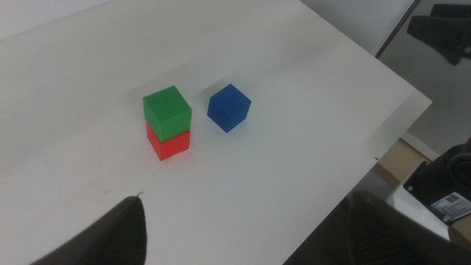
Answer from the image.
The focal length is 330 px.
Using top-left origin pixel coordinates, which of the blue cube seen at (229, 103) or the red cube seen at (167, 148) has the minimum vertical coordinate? the blue cube
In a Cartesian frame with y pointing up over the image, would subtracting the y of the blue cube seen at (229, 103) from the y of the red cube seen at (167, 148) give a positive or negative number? negative
